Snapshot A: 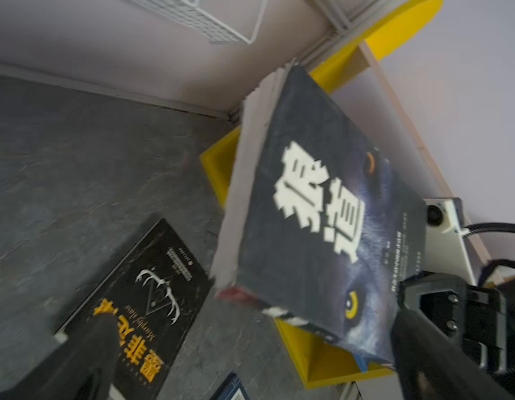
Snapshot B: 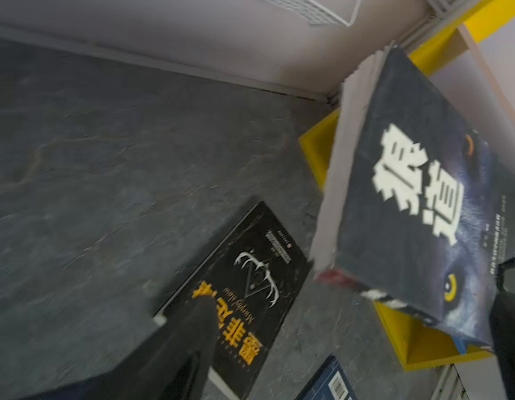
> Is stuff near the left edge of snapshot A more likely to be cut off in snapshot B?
No.
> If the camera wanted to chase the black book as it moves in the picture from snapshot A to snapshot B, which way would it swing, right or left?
Right.
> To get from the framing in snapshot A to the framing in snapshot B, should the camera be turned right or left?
Left.
